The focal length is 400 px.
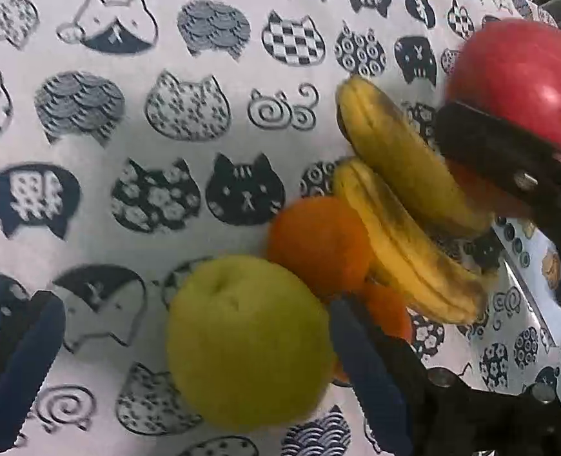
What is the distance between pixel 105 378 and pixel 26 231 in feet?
0.230

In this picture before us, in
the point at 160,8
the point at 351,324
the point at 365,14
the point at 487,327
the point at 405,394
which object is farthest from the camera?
the point at 487,327

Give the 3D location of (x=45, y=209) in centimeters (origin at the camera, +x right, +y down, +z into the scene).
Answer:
(-9.4, -0.6, 14.0)

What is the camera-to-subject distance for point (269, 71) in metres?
0.201

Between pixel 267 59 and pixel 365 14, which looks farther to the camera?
pixel 365 14

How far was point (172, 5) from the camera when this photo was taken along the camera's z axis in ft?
0.577

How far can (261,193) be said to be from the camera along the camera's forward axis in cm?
19.4

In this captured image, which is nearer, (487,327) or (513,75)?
(513,75)

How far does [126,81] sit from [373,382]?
0.159m

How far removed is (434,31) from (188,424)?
11.61 inches

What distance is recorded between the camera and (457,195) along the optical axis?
0.703 feet

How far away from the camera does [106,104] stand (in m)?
0.157

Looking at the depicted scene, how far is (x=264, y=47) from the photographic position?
0.659ft

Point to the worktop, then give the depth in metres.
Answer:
(133, 115), 0.164 metres

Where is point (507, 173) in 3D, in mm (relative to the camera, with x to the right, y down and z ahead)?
(64, -13, 96)

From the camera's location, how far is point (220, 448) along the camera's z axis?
165 mm

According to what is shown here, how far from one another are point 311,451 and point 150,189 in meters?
0.154

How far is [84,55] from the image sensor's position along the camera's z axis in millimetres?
154
